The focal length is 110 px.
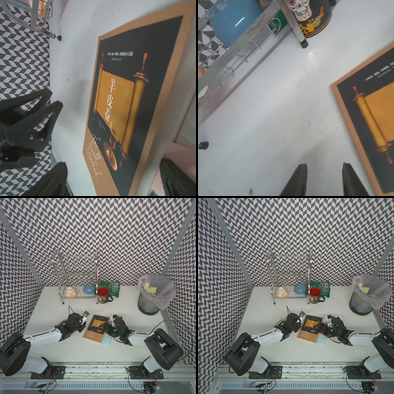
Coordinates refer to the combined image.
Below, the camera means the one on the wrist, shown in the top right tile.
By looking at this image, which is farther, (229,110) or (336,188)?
(229,110)

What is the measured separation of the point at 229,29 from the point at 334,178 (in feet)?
0.983

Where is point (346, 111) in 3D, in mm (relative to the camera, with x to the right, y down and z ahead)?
(77, 19, 154)

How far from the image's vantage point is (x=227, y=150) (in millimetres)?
271

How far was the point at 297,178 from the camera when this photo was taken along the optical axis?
0.073 m

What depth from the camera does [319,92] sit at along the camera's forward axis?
19.6 centimetres

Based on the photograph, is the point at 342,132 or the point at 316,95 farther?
the point at 316,95

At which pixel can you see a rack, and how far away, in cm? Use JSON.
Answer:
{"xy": [221, 63], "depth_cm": 20.8}

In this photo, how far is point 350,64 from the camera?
0.183 metres

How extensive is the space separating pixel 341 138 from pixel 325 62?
13.5cm

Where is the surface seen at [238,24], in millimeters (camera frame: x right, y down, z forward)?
(-104, -126, 227)

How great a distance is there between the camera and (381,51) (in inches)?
5.89

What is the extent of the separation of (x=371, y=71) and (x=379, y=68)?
1.1 cm

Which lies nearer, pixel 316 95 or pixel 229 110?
pixel 316 95

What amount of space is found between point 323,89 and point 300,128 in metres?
0.079

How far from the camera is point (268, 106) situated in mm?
248

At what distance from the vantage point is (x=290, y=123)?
0.680ft

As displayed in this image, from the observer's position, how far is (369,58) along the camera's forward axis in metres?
0.170
